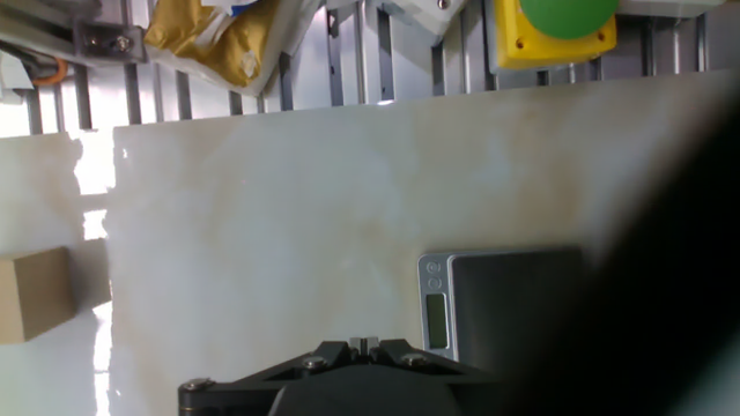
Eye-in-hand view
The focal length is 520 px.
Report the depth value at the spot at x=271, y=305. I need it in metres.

0.419 metres

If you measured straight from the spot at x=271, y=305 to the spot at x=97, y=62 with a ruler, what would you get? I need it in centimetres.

22.7 centimetres

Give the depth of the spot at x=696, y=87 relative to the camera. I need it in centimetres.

40.2 centimetres

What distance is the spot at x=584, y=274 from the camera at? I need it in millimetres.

412 millimetres

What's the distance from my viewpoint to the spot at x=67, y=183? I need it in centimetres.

41.5 centimetres

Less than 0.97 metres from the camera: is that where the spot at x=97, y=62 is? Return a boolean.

True

